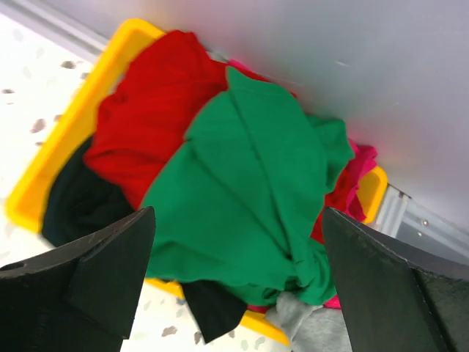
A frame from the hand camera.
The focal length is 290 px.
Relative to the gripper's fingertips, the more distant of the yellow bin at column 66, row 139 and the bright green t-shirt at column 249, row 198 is the yellow bin.
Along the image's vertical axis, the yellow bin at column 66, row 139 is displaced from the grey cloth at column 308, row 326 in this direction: up.
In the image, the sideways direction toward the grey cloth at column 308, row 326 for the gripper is right.
